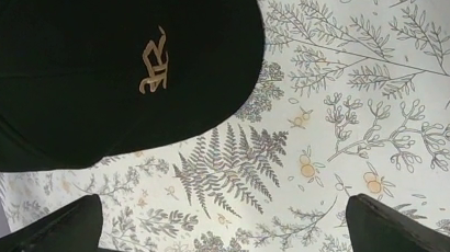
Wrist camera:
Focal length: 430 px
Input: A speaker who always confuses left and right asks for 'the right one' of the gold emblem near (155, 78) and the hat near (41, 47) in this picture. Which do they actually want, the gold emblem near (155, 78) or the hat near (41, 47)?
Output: The hat
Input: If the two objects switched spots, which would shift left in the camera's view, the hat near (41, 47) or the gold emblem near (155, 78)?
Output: The gold emblem
